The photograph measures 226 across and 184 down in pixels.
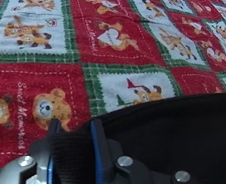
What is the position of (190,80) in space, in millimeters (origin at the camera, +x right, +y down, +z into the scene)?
(87, -11, 201)

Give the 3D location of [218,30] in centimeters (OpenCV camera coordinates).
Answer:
(23.6, -12.4, 35.5)

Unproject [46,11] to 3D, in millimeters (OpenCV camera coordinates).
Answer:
(-77, -96, 201)

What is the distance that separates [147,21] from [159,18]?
3.1cm

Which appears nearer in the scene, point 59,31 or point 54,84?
point 54,84

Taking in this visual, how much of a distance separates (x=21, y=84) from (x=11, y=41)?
0.054 meters

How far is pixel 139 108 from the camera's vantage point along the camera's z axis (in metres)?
0.147

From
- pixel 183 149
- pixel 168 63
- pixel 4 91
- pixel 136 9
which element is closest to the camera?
pixel 4 91

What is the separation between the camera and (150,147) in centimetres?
13.9

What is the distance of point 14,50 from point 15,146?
0.297 ft

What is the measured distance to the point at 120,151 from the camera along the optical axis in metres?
0.094

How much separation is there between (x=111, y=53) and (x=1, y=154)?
5.27 inches

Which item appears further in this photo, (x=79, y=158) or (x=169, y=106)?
(x=169, y=106)

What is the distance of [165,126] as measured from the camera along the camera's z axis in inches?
5.94

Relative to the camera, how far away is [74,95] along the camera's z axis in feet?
0.471

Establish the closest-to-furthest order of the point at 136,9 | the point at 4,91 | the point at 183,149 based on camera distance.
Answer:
the point at 4,91
the point at 183,149
the point at 136,9

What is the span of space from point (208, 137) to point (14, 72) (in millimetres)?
183

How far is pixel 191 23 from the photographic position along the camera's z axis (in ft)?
1.065

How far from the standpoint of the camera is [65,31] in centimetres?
18.8

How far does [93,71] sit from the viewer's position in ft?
0.539

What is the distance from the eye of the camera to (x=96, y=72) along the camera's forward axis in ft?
0.541

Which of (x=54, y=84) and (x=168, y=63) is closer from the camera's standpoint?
(x=54, y=84)

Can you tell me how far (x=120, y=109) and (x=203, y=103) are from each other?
89 mm
